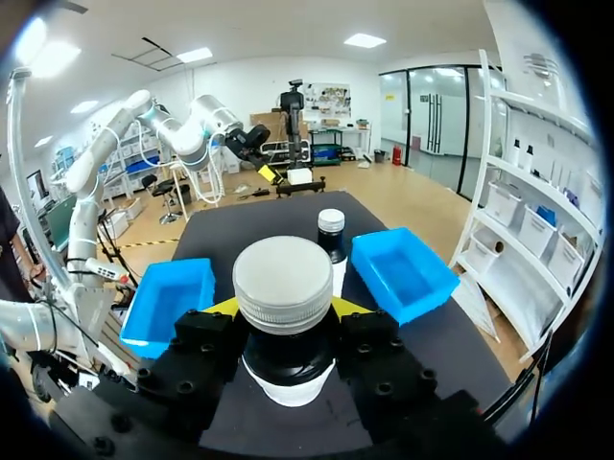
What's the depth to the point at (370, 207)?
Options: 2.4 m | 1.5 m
2.4 m
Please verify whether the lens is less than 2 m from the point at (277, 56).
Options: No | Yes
No
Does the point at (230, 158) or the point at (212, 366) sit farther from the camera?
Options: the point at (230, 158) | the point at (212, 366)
the point at (230, 158)
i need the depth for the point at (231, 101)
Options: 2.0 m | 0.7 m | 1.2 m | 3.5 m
3.5 m
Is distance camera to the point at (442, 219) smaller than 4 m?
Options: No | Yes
Yes
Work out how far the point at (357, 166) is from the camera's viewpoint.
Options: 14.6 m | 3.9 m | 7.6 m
3.9 m
